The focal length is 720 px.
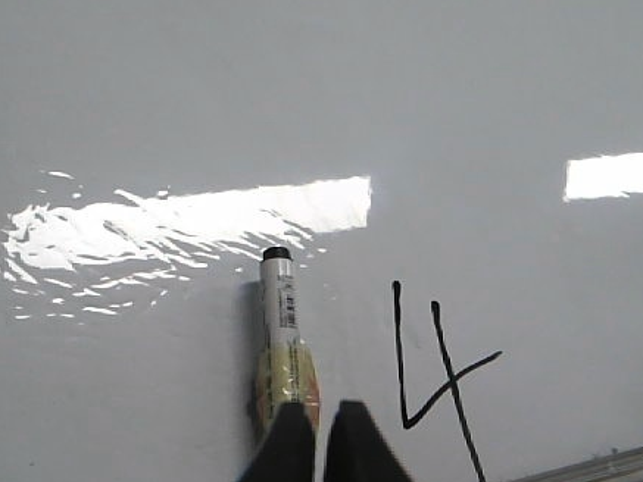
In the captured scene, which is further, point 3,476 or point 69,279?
point 69,279

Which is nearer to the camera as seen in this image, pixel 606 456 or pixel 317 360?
pixel 317 360

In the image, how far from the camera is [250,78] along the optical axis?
0.394 meters

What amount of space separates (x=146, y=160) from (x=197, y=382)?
0.111 metres

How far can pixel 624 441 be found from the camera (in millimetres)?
389

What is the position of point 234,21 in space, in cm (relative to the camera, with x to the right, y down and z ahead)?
(-4.8, -12.2, 40.6)

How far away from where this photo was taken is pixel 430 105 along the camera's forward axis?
1.429 ft

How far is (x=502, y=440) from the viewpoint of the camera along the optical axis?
1.191 ft

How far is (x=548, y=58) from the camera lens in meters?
0.492

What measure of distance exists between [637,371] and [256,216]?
0.234 m

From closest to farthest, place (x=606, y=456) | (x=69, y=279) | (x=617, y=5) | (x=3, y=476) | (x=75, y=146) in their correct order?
(x=3, y=476)
(x=69, y=279)
(x=75, y=146)
(x=606, y=456)
(x=617, y=5)

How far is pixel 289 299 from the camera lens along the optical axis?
32.5cm

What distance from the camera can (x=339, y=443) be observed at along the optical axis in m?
0.098

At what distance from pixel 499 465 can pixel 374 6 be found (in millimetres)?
277

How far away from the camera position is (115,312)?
12.47 inches

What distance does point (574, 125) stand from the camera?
0.476m

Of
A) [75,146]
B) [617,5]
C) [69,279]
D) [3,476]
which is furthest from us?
[617,5]

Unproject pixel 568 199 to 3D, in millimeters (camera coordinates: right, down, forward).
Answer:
(152, -26, 448)

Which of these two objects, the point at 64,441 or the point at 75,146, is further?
the point at 75,146

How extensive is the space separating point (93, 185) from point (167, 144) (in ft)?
0.141

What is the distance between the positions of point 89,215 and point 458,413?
0.660ft

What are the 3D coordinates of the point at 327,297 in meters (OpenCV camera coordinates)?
(0.003, 0.028, 0.358)

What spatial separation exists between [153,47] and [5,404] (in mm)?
192
